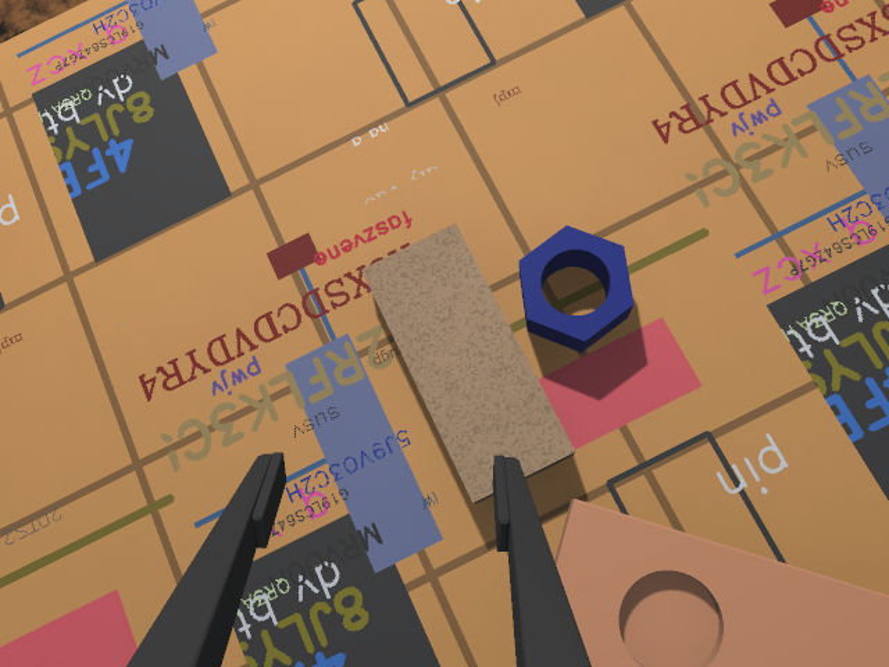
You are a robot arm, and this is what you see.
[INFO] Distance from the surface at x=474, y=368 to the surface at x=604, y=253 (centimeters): 4
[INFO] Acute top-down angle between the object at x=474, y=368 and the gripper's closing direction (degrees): 63
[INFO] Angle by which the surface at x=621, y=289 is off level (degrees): 0
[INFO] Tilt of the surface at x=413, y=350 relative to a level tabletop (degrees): 0
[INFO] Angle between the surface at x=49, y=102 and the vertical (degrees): 90
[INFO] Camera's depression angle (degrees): 75
